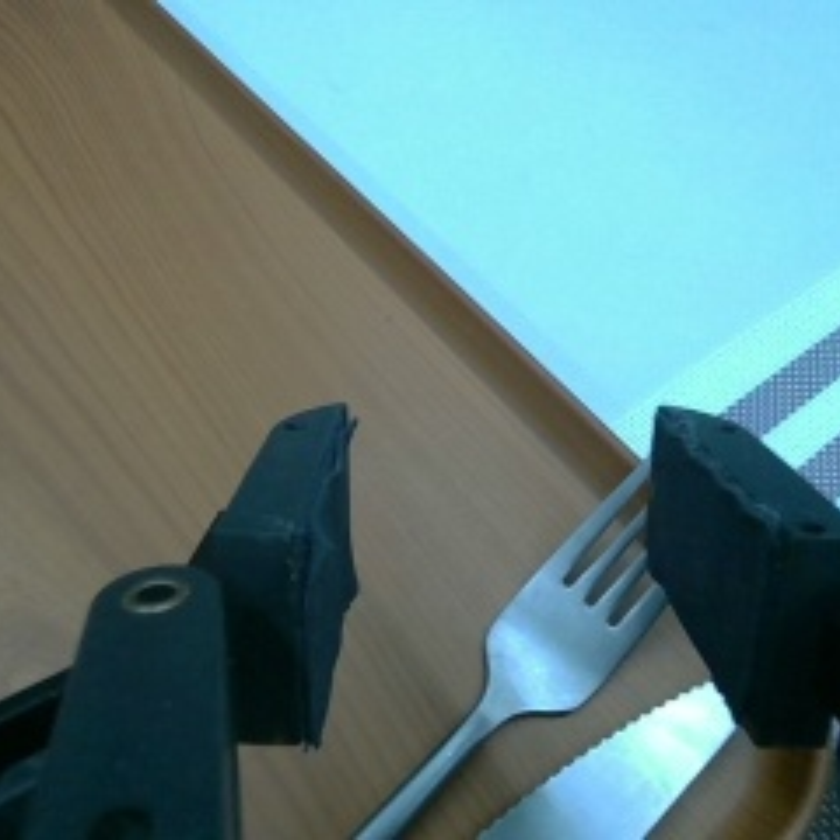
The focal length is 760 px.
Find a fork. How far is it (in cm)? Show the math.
Position in the image: (558, 642)
Opposite edges: (487, 636), (568, 708)
Span in the image = √((568 - 487)² + (708 - 636)²) = 108 px
Actual span ≈ 2.0 cm
Distance from the camera = focal length × actual span / span in the image = 760 × 2.0 / 108 = 14.1 cm
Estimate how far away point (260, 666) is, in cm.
7.6
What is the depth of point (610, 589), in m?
0.155
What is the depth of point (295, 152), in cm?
22.8
